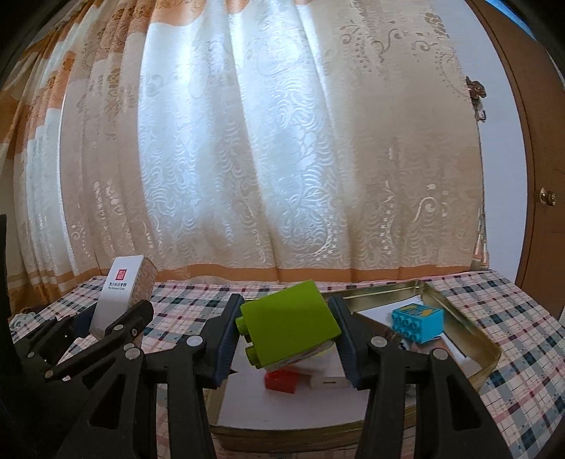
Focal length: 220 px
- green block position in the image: (x=289, y=325)
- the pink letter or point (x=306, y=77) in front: no pink letter in this image
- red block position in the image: (x=280, y=381)
